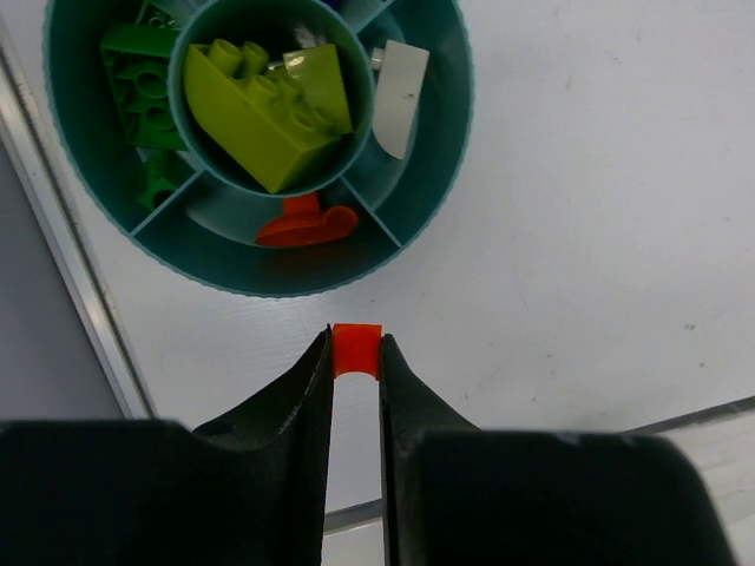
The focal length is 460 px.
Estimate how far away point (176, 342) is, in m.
0.286
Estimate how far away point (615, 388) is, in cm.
36.1
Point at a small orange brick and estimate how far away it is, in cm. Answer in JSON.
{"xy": [356, 354], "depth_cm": 14.6}
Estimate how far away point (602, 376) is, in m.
0.354
